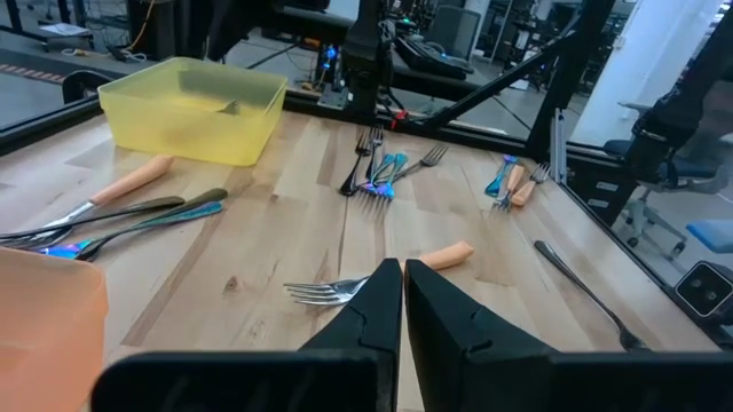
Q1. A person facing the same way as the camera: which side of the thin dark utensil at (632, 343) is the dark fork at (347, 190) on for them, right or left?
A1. left

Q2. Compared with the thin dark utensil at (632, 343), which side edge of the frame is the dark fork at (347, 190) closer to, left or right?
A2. left

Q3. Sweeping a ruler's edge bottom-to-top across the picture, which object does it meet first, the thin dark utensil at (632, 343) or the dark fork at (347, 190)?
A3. the thin dark utensil

